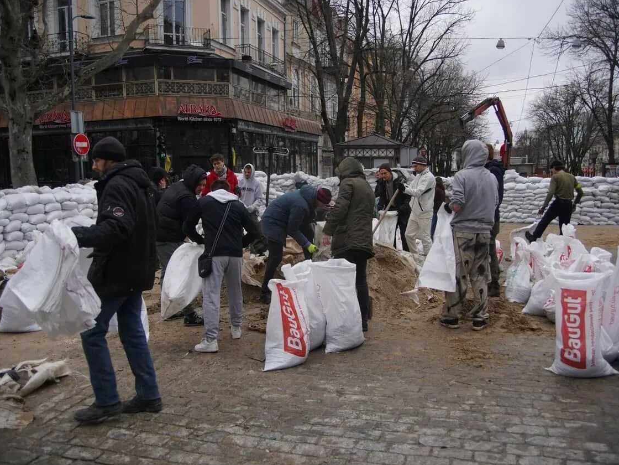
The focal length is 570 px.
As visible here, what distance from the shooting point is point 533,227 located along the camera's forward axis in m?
8.58

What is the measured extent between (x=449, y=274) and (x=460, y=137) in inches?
1782

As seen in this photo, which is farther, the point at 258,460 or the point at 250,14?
the point at 250,14

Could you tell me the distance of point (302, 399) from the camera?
12.3ft

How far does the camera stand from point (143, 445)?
3157 millimetres

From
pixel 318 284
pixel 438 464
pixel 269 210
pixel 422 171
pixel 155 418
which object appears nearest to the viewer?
pixel 438 464

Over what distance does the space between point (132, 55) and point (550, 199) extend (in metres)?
21.7

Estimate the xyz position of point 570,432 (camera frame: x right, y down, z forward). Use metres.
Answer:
(1.45, 1.11, 3.16)

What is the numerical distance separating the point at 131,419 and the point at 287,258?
3.83 meters

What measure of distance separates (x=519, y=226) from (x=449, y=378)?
14.5 meters

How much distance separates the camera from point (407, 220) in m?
9.27

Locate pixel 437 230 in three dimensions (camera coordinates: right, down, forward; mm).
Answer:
(1272, -25, 5637)

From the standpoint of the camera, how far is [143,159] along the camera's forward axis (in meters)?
26.2

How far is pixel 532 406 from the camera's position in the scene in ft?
11.6

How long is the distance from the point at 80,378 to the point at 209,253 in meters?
1.37

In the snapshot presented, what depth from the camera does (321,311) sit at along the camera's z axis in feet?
15.6

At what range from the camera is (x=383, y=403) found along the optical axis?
366cm

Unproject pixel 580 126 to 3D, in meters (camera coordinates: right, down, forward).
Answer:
(23.31, -9.10, 48.87)

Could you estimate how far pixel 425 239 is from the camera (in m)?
8.96

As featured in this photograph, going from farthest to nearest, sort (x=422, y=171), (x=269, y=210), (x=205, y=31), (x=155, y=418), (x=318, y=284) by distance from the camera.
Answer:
(x=205, y=31)
(x=422, y=171)
(x=269, y=210)
(x=318, y=284)
(x=155, y=418)

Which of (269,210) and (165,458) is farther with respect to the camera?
(269,210)

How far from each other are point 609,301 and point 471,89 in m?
34.6

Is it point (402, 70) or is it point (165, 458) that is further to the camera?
point (402, 70)
